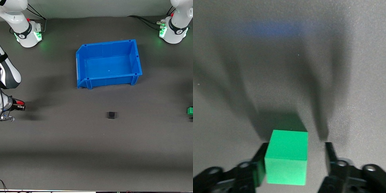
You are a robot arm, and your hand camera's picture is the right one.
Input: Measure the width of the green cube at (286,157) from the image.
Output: 0.033 m
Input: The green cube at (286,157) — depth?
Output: 0.123 m
